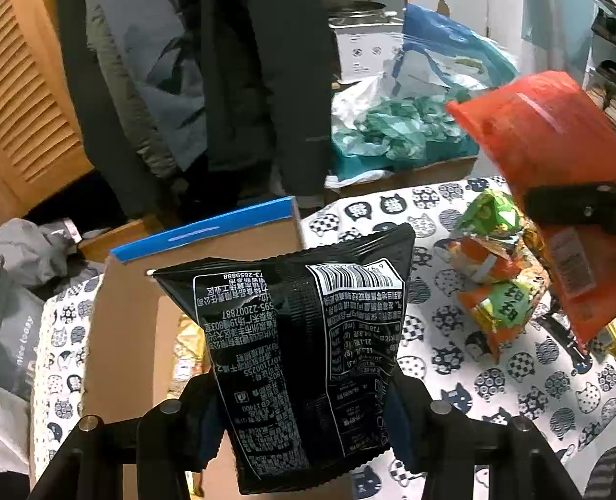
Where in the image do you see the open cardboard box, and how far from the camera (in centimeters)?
(123, 334), 27.4 centimeters

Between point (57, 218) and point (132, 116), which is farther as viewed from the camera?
point (57, 218)

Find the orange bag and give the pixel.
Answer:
[545, 142]

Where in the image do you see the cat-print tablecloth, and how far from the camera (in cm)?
(521,382), 23.6 cm

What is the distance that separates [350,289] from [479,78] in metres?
0.555

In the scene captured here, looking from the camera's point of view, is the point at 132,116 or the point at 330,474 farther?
the point at 132,116

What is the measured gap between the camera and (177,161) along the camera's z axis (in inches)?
20.86

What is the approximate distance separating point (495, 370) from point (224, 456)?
0.306 m

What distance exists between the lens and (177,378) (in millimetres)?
270

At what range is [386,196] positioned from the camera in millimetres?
403

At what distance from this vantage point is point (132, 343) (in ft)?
0.936

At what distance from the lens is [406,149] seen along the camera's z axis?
1.456 ft

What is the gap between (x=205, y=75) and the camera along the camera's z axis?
465 millimetres

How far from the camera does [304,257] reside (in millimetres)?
93

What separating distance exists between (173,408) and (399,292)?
77mm

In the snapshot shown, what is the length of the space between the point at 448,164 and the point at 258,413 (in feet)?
2.023

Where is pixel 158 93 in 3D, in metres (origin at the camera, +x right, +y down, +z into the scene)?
(-0.272, -0.297, 0.438)

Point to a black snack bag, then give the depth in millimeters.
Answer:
[306, 353], 82 millimeters

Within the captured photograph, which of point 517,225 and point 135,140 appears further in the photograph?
point 135,140

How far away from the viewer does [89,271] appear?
0.730m

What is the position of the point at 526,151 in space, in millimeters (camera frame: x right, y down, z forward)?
(108, -52, 111)
